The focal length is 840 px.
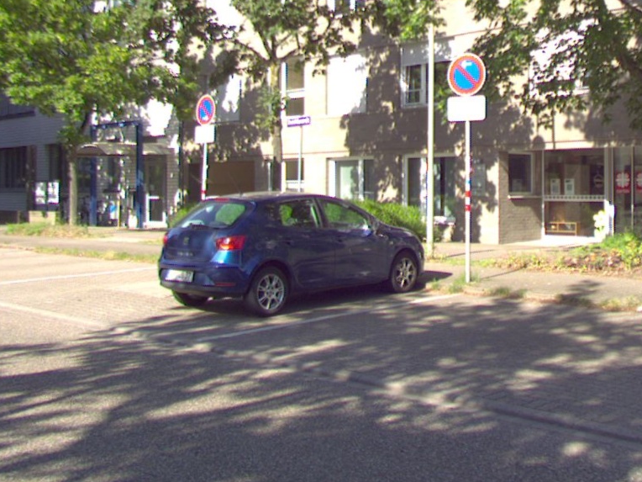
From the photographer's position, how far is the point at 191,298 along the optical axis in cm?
1101

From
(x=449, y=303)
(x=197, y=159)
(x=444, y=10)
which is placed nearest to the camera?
(x=449, y=303)

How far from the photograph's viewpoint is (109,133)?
3512 centimetres

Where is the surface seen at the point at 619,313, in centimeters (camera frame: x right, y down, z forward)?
(349, 83, 954)

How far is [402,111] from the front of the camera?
76.2 ft

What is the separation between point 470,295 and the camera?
37.8 feet

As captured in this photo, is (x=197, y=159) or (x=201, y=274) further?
(x=197, y=159)

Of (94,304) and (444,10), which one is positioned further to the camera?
(444,10)

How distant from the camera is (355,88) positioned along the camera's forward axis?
972 inches

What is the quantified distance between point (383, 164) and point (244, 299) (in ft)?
47.3

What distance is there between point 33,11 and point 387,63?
31.2 feet

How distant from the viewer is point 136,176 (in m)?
33.8

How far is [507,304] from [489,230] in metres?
10.7

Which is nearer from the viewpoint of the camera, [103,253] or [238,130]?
[103,253]

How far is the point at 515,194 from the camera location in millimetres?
21532

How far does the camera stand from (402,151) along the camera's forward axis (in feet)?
76.1

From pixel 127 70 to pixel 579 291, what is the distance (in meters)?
17.9

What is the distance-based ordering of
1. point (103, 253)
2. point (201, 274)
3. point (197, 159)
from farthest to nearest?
point (197, 159)
point (103, 253)
point (201, 274)

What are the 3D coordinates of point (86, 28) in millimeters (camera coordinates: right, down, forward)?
(-6275, -5611, 23160)

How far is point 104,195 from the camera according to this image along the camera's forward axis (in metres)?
35.7

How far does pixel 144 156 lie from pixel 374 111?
10.8 meters

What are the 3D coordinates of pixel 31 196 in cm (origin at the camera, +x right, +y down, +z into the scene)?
(-1335, -210, 4109)

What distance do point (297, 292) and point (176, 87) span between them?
1677 centimetres
